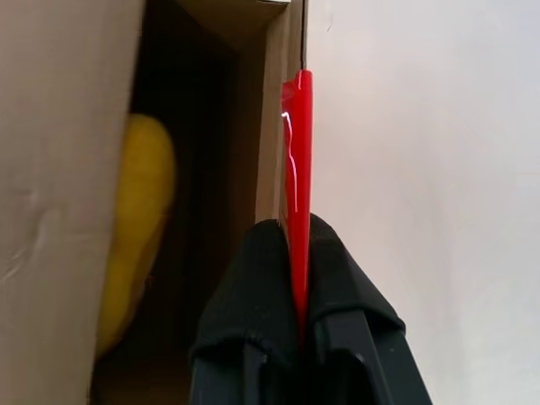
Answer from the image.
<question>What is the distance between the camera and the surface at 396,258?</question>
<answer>It's 19.4 centimetres away.</answer>
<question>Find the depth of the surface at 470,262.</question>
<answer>I'd say 19.1 centimetres.</answer>
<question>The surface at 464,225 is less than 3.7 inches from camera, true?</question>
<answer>no</answer>
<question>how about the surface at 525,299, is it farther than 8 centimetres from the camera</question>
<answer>yes</answer>
